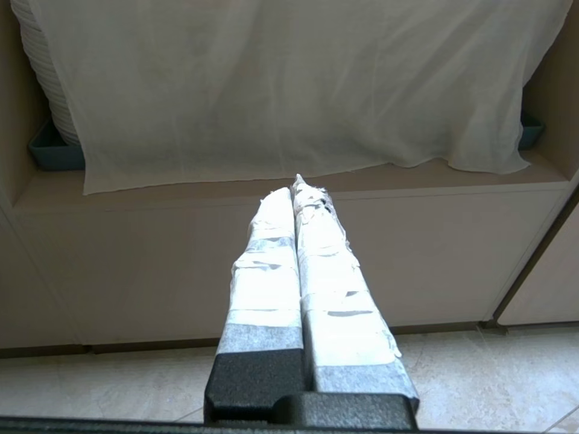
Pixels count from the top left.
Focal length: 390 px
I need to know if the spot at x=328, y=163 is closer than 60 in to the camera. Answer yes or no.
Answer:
Yes
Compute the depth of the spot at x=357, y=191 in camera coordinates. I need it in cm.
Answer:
Roughly 57.5 cm
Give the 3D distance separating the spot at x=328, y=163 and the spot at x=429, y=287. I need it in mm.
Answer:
Roughly 323 mm
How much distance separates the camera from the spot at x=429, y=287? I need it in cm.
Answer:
Roughly 73.7 cm
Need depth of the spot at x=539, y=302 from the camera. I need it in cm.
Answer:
Roughly 79.0 cm
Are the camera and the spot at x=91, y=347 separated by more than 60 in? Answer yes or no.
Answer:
No
